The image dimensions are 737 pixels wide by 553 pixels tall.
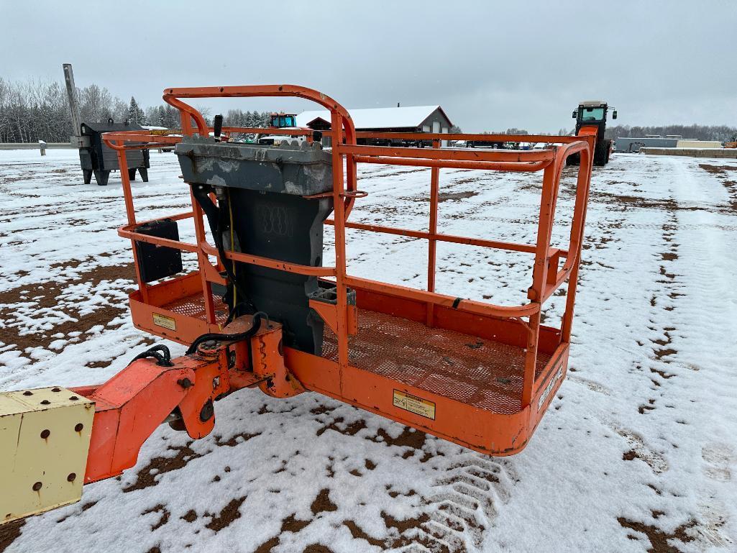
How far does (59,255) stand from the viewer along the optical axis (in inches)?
283

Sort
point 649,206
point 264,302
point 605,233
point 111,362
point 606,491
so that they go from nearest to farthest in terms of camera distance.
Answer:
point 606,491 < point 264,302 < point 111,362 < point 605,233 < point 649,206

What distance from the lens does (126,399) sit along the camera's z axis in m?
2.03

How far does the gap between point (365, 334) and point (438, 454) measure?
1.19 meters

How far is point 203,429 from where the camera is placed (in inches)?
101

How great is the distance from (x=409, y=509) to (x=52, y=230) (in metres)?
9.08

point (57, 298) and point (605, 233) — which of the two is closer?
point (57, 298)

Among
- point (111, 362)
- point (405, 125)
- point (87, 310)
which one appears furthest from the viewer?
point (405, 125)

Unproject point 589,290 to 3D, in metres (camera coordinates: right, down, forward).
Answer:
(2.82, 0.17, 5.88)

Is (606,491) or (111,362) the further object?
(111,362)

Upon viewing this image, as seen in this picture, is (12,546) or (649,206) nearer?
(12,546)

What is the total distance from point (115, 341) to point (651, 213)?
11.9m

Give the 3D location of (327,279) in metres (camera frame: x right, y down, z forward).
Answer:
(-0.39, 0.03, 4.36)

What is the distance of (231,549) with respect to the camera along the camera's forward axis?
2.23 meters

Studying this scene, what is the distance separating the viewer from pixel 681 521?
8.05 feet

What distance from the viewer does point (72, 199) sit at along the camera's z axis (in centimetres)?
1223

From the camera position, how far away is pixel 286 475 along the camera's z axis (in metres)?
2.71

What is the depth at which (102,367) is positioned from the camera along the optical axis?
12.8ft

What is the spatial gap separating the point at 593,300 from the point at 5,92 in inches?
3233

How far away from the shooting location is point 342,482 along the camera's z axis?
105 inches

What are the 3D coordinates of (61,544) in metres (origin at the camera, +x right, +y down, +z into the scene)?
(-1.49, 1.31, 2.25)

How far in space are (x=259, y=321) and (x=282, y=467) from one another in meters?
0.90

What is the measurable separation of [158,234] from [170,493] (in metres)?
2.28
